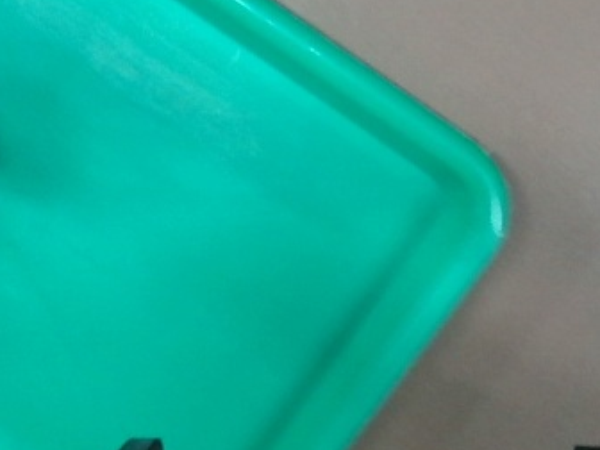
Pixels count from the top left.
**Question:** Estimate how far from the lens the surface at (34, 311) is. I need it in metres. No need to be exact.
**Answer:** around 0.30 m

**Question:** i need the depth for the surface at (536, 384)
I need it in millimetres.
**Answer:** around 280 mm

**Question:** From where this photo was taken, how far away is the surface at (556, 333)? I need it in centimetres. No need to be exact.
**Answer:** around 27 cm

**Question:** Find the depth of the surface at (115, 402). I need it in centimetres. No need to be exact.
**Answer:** around 31 cm

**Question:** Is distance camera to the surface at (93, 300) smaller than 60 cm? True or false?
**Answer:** true

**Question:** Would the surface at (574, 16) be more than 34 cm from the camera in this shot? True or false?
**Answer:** false

